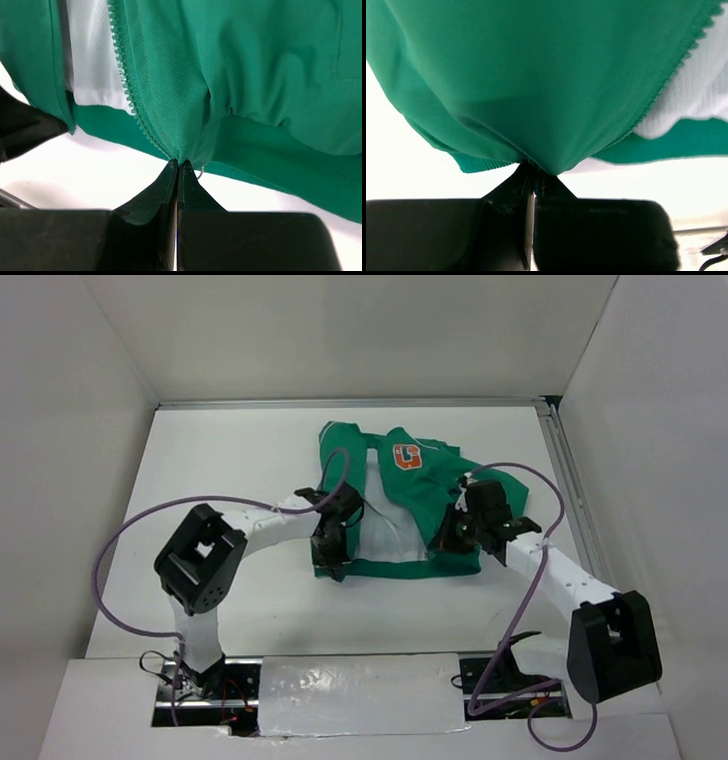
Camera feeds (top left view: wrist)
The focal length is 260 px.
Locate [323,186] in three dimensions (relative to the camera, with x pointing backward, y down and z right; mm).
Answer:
(-159, 32, 91)

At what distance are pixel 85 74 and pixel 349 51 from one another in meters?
0.215

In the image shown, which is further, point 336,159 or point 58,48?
point 58,48

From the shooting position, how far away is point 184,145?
0.144 meters

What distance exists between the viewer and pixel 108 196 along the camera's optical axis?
1.031 ft

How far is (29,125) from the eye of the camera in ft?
0.905

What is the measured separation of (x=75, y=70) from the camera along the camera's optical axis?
25.1 cm

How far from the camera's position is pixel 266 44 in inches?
5.66

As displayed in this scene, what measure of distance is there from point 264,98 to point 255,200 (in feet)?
0.326

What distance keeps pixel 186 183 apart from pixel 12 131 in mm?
236

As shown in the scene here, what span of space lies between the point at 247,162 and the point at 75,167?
239 millimetres

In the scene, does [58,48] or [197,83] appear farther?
[58,48]

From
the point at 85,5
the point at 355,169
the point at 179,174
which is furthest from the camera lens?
the point at 85,5

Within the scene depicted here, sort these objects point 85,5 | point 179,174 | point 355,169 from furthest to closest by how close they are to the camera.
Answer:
1. point 85,5
2. point 355,169
3. point 179,174

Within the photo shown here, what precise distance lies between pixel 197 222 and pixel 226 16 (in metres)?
0.137

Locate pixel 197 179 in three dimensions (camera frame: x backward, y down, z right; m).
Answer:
(-0.111, 0.019, 0.007)

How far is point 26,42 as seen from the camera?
0.829ft

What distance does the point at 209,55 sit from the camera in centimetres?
15.0

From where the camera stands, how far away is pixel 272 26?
14.2cm

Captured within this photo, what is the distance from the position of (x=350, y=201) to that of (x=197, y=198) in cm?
12.1

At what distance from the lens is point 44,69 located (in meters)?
0.261

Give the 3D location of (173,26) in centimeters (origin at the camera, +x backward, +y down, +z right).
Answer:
(-15.6, -6.7, -0.5)

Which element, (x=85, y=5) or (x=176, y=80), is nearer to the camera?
(x=176, y=80)
